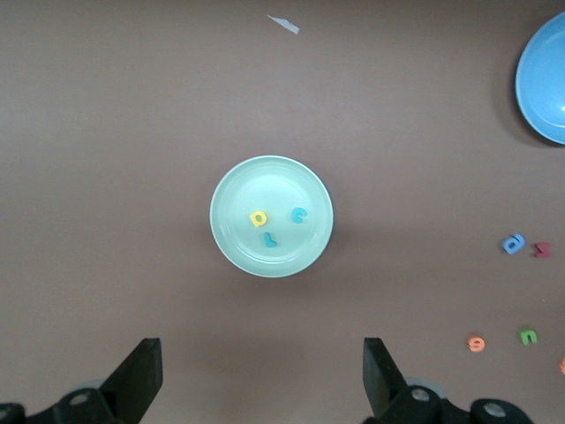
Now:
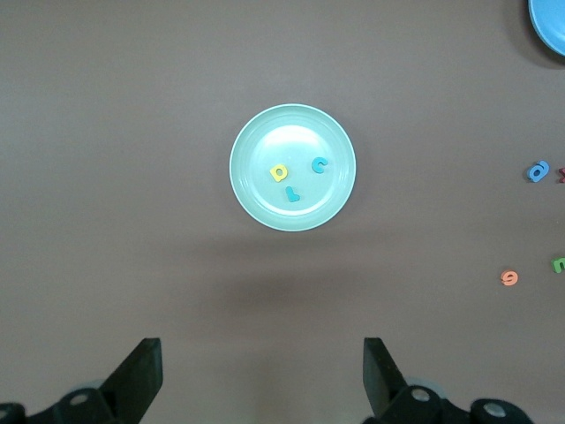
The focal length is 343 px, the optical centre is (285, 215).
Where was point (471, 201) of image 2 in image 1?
[445, 266]
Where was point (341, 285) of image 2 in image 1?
[309, 333]
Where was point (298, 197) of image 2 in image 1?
[275, 244]
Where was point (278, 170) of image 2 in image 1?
[258, 216]
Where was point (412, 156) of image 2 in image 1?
[391, 216]
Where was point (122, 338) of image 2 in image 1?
[92, 359]
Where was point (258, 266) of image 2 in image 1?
[230, 305]
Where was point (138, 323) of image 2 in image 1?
[109, 346]
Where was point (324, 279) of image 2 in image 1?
[293, 325]
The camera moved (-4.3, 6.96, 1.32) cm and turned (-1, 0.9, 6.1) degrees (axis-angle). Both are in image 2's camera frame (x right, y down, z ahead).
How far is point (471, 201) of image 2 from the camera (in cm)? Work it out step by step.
Same point in image 1: (445, 266)
Lens distortion: small
With the camera's turn undone = (445, 266) rotated by (1, -0.9, -6.1) degrees = (442, 243)
Parallax in y = 243 - 201 = 42 px
Pixels from centre = 243 - 215 = 28 px
Depth = (focal length * move down - pixels from centre * move ahead) / parallax = (343 * 6.96 - 28 * 1.32) / 42 = (2387.28 - 36.96) / 42 = 2350.32 / 42 = 56.0 cm
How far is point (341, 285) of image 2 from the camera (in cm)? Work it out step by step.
Same point in image 1: (309, 333)
Lens distortion: small
With the camera's turn undone = (309, 333) rotated by (1, -0.9, -6.1) degrees = (315, 323)
Parallax in y = 323 - 285 = 38 px
Pixels from centre = 323 - 215 = 108 px
Depth = (focal length * move down - pixels from centre * move ahead) / parallax = (343 * 6.96 - 108 * 1.32) / 38 = (2387.28 - 142.56) / 38 = 2244.72 / 38 = 59.1 cm
